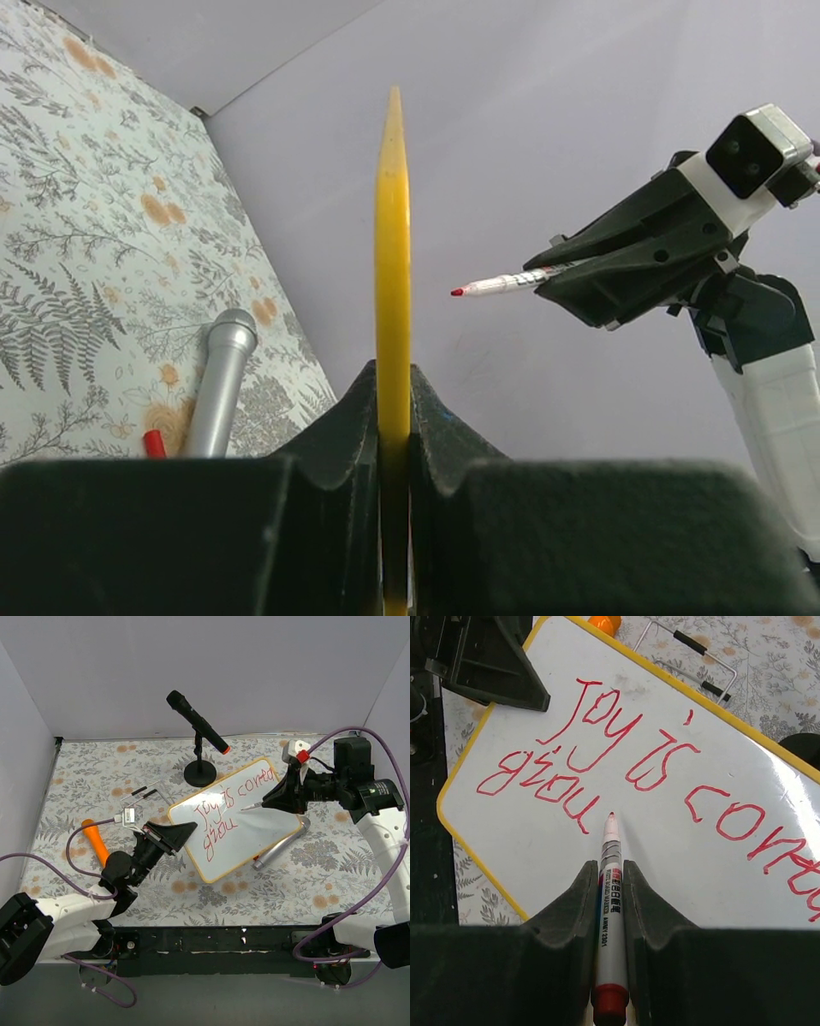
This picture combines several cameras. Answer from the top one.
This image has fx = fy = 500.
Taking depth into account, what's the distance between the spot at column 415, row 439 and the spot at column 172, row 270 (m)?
Around 0.493 metres, point to point.
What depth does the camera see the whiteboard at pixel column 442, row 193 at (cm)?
Looks like 77.2 centimetres.
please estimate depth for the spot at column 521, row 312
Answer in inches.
The camera is 29.3 inches from the spot at column 521, row 312.
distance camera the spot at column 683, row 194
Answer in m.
It's 0.312 metres away.
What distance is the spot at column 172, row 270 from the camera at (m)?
0.516 metres.
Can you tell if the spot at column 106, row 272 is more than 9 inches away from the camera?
Yes.
